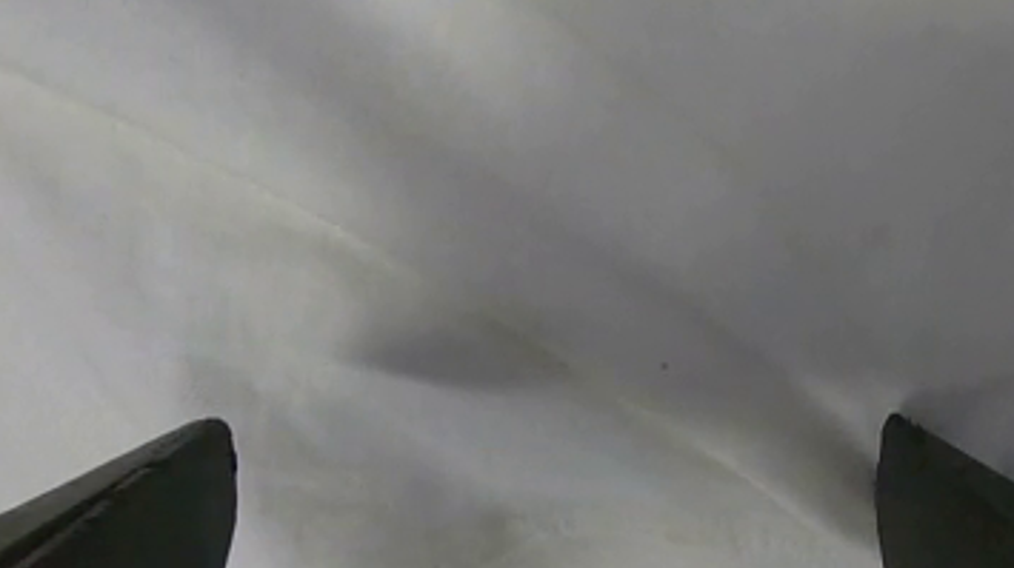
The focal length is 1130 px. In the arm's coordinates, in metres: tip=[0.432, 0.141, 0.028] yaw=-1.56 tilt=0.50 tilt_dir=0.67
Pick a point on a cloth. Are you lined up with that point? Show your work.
Cloth: at (507, 72)
Going straight down, the gripper lands at: (596, 382)
Offset right in the picture ≈ -0.009 m
Offset up in the picture ≈ 0.047 m
Picture right, in the arm's axes = (cos(yaw), sin(yaw)) = (cos(-1.56), sin(-1.56)) = (0.011, -1.000)
Picture up, in the arm's axes = (-sin(yaw), cos(yaw)) = (1.000, 0.011)
Move = offset right · picture right + offset up · picture up = -0.009 · (0.011, -1.000) + 0.047 · (1.000, 0.011) = (0.047, 0.010) m
Target = tip + move = (0.432, 0.141) + (0.047, 0.010) = (0.479, 0.151) m
Distance to move = √(0.047² + 0.010²) = 0.048 m
Lined up (within 0.02 m)? 0.048 ≥ 0.02, so no
